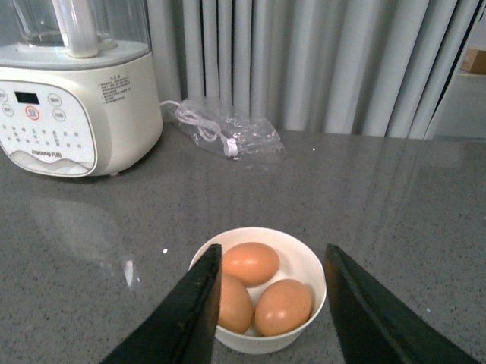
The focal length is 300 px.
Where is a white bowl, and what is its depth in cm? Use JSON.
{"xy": [301, 265], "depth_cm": 29.0}
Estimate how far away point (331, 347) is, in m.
0.254
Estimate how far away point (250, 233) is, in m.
0.306
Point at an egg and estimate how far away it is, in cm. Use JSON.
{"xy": [252, 262], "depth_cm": 27.3}
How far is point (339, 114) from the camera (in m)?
0.641
